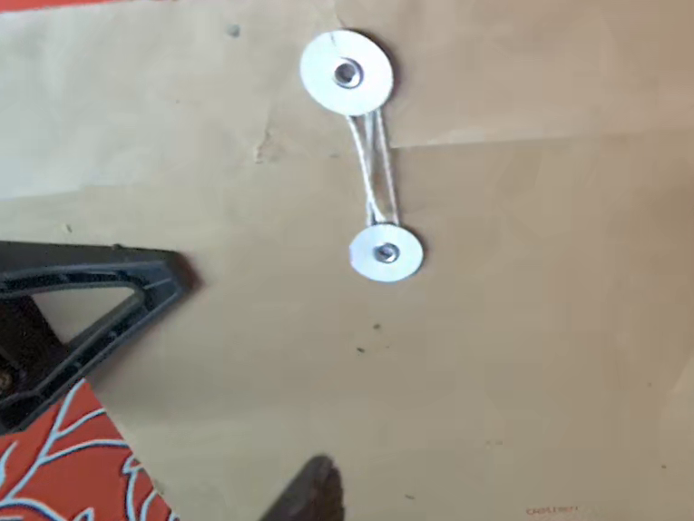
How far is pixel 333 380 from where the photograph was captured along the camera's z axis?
0.264 meters

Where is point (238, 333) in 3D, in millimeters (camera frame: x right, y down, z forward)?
(-36, 23, 253)

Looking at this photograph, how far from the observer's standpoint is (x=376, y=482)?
1.013 feet

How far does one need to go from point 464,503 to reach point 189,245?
0.584 feet

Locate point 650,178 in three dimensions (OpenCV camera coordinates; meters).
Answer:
(0.093, -0.022, 0.172)

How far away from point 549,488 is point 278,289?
16.2 centimetres

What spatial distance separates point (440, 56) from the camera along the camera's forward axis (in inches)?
6.44

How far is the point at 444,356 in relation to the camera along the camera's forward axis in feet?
0.801

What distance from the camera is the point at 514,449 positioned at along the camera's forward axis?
10.97 inches

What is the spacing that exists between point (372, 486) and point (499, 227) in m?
0.157

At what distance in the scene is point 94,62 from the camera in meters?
0.188

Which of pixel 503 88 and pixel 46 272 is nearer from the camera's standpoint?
pixel 503 88

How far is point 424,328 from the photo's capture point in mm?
236

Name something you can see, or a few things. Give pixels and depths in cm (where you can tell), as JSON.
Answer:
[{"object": "file bag", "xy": [521, 284], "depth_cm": 21.2}, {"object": "string", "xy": [376, 172]}]

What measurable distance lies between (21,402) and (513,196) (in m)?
0.181

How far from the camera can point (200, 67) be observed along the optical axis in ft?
0.598

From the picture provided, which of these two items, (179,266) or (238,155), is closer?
(238,155)

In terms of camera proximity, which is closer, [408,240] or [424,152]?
[424,152]
